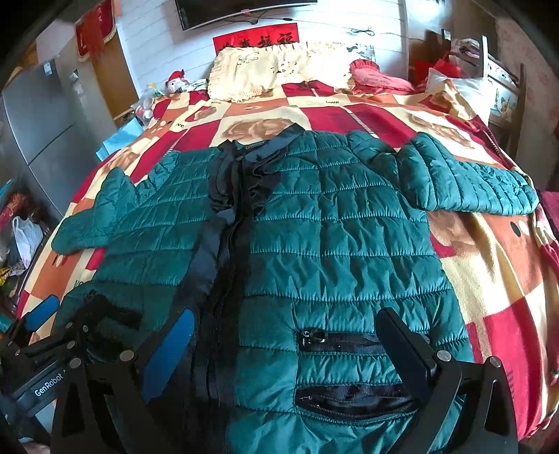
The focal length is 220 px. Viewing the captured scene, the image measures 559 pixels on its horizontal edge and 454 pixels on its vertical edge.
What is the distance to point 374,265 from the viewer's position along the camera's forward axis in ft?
0.60

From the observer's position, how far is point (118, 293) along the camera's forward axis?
7.72 inches

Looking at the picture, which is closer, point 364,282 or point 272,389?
point 272,389

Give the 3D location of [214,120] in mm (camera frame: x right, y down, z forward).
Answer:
(-229, -435, 618)

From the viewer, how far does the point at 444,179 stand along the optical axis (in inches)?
8.11

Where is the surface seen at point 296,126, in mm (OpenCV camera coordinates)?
(28, -230, 363)

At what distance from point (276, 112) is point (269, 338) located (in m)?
0.63

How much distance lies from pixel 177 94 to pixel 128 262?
105.5 centimetres

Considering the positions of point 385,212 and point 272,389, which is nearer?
point 272,389

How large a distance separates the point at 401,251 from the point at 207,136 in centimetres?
56.5

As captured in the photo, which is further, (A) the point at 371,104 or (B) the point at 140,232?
(A) the point at 371,104

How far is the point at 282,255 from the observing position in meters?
0.20

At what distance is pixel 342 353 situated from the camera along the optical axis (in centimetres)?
14.0

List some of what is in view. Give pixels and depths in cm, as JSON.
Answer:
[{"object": "pink pillow", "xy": [377, 82], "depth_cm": 69.6}, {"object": "black collar", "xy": [251, 157], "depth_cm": 32.6}, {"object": "cream pillow", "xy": [275, 70], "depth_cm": 80.7}, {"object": "dark zip placket", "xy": [226, 251], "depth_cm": 21.4}]

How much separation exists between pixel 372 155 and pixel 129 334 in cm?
37.7

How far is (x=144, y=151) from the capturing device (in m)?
0.58

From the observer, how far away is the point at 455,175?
211 mm

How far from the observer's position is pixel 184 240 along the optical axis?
233 mm
